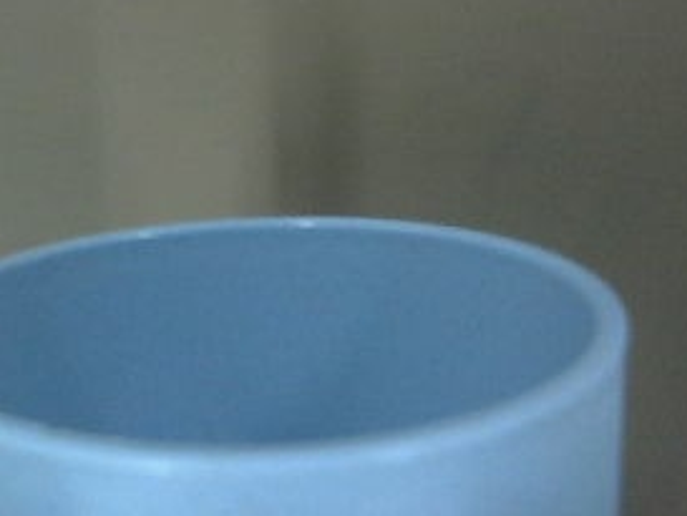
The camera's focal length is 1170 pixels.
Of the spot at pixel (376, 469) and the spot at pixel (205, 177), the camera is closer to the spot at pixel (376, 469).
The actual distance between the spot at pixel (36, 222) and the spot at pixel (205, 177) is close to 3.2 cm.
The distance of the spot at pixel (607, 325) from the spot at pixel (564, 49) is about 5.0 cm.
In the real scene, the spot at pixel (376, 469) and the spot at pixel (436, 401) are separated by 6.7 cm, point to point.
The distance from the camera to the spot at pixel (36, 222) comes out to 21.2 cm.
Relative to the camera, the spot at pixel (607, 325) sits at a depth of 22.1 cm.
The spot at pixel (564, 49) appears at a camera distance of 21.8 cm.
